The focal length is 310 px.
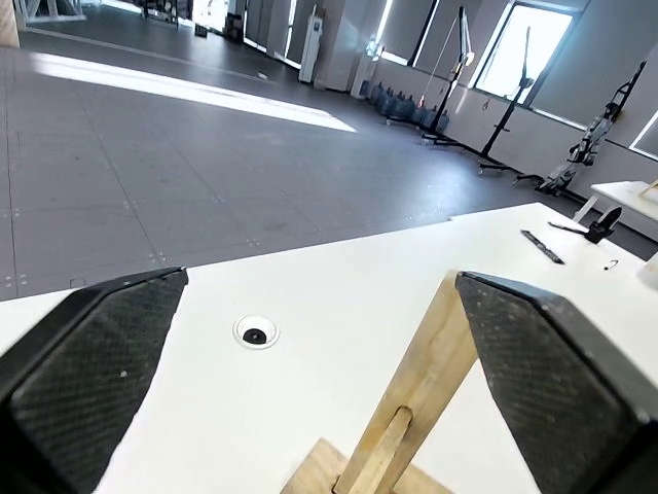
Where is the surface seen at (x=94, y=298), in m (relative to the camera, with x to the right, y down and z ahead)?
(-0.048, 0.007, 0.064)

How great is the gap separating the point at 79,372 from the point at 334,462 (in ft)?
0.903

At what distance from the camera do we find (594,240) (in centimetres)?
107.9

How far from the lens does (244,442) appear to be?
11.53 inches

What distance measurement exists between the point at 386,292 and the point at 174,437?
0.363m

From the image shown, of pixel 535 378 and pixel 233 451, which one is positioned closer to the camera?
pixel 535 378

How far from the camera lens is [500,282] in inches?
3.10

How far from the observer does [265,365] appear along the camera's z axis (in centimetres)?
36.1

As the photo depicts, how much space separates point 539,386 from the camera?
0.201ft

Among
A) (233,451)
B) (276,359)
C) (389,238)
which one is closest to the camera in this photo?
(233,451)

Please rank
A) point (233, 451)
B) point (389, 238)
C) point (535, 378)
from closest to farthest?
point (535, 378), point (233, 451), point (389, 238)

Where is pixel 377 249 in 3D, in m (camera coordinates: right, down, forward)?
(0.100, -0.028, 0.630)

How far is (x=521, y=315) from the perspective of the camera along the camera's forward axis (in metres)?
0.067

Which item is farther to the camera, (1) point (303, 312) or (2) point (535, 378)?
(1) point (303, 312)

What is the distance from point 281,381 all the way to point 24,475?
0.323 metres

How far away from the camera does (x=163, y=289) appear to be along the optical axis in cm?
8.7

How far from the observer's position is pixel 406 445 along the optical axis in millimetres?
172

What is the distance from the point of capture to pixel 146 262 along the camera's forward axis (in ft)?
4.595

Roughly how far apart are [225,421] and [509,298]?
306mm

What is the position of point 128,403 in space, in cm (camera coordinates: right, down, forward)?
(-4.6, 3.2, 7.1)

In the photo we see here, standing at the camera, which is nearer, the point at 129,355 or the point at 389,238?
the point at 129,355

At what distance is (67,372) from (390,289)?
51.5 cm

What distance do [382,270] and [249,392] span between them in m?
0.337
